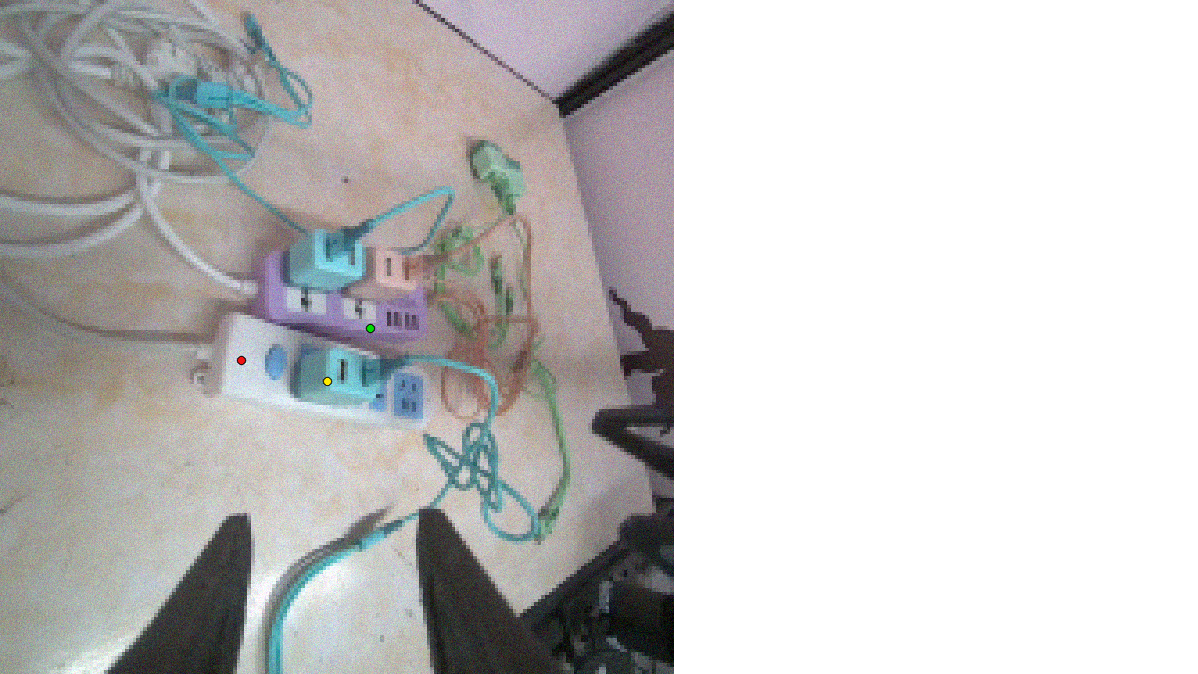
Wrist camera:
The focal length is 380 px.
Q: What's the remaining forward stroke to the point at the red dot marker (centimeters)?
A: 14 centimeters
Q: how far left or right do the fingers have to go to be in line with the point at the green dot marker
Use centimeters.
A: right: 3 centimeters
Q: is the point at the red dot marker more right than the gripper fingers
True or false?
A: false
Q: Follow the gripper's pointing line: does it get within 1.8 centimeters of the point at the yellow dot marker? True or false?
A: false
